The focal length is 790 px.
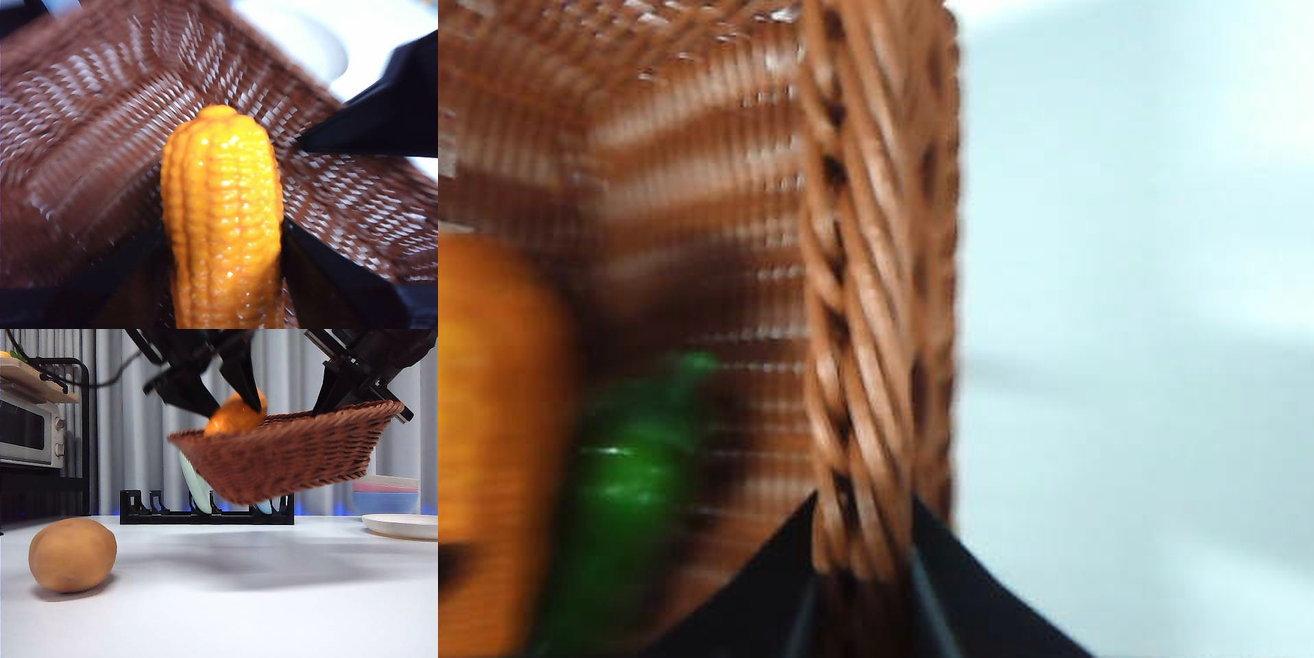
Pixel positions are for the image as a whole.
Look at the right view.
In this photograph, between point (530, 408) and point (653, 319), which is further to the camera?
point (653, 319)

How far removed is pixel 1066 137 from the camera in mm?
305

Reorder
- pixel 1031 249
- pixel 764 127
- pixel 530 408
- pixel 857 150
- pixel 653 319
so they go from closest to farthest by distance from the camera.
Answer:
pixel 857 150, pixel 530 408, pixel 764 127, pixel 653 319, pixel 1031 249

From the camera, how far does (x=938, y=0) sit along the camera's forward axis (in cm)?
12.4

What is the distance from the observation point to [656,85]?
0.755 ft

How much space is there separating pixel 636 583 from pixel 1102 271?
18.7 centimetres

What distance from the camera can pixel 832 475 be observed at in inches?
4.06

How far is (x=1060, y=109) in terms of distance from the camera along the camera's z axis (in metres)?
0.309

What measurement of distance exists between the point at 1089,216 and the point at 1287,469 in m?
0.108

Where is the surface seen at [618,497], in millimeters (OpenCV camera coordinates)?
(-63, 42, 193)

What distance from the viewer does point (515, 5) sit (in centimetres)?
22.3

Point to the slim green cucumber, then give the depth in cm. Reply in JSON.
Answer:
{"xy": [623, 501], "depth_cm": 19.3}

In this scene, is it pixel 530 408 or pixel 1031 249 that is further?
pixel 1031 249

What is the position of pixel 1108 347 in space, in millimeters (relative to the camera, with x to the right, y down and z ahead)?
(81, 6, 277)

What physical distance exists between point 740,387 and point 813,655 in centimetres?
11.5

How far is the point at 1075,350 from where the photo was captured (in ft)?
0.927

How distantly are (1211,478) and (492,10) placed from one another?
25.4 cm

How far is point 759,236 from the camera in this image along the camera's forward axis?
0.671 ft
